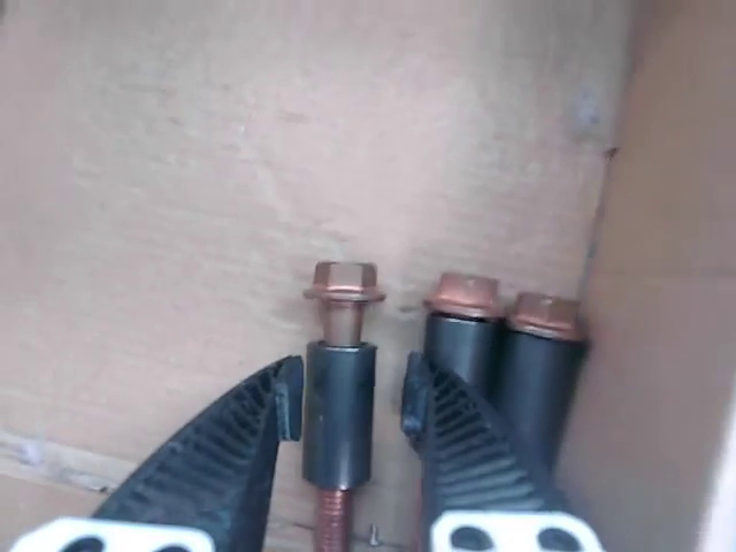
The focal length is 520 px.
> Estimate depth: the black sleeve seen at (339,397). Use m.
The depth is 0.121 m.
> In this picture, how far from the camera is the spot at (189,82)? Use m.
About 0.162 m.
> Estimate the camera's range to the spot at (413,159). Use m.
Maybe 0.154 m.
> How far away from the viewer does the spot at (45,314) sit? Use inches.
Approximately 6.5 in.
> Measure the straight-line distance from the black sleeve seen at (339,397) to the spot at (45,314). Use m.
My estimate is 0.105 m.
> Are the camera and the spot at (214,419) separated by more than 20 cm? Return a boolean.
false
